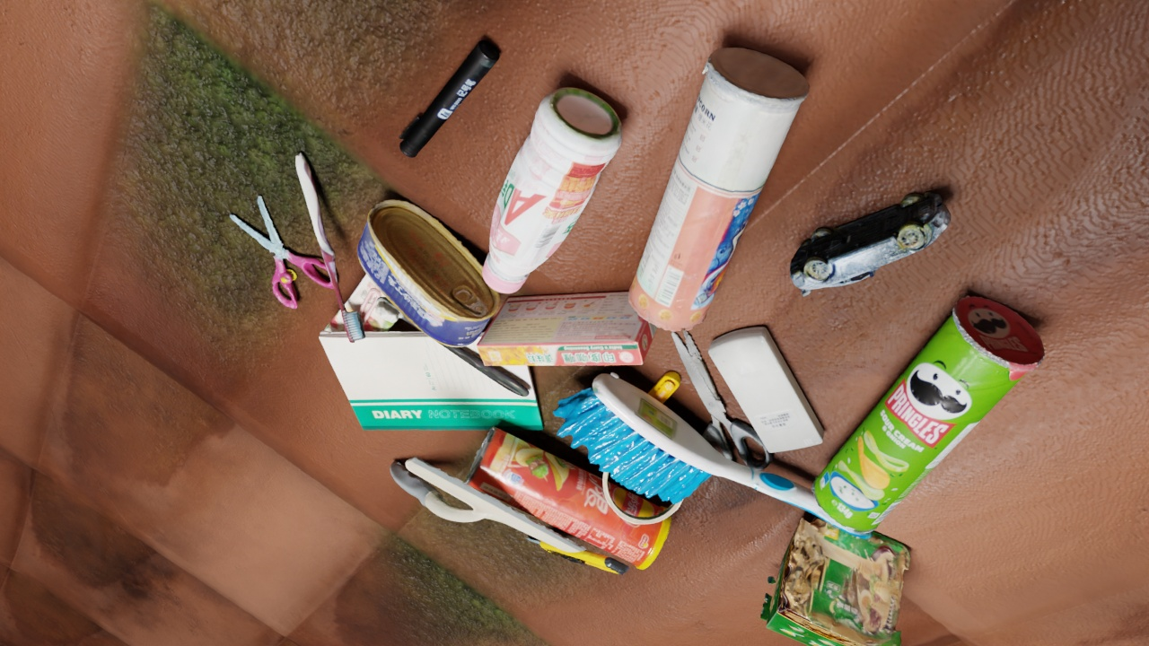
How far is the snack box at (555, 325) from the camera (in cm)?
74.2
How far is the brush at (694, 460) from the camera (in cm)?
79.4
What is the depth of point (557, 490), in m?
0.846
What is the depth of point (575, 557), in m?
0.942
